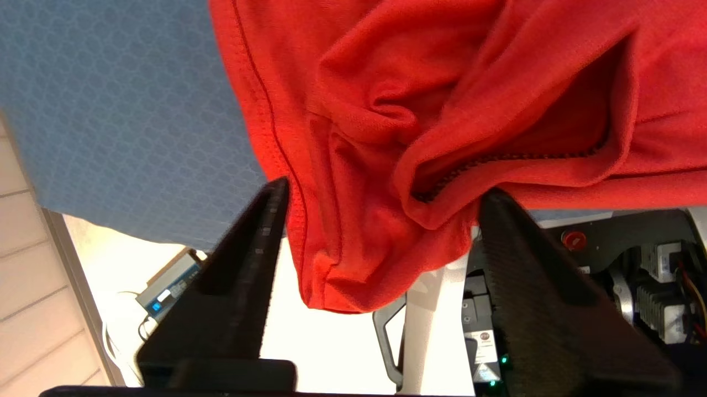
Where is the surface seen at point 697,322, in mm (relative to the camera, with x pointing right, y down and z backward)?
(498, 170, -511)

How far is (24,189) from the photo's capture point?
0.859m

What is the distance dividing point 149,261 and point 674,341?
1.029 meters

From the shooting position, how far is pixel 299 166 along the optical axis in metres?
0.152

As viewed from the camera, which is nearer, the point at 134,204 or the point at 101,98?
the point at 101,98

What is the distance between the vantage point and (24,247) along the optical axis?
0.843 meters

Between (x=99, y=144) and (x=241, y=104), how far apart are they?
87 millimetres

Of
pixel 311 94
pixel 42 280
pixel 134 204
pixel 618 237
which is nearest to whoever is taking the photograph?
pixel 311 94

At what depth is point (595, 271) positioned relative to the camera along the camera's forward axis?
18.85 inches

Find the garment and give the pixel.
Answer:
[386, 138]

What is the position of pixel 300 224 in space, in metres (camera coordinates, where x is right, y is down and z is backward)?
(-0.022, 0.009, -0.154)

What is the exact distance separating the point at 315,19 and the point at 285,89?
0.027 metres

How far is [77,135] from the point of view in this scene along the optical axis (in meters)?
0.174

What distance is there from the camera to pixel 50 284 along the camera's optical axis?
0.891 metres

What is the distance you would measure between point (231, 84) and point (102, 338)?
1.131 m

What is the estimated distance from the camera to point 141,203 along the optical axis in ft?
0.642

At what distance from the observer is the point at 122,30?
0.143m

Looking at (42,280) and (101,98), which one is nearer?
(101,98)
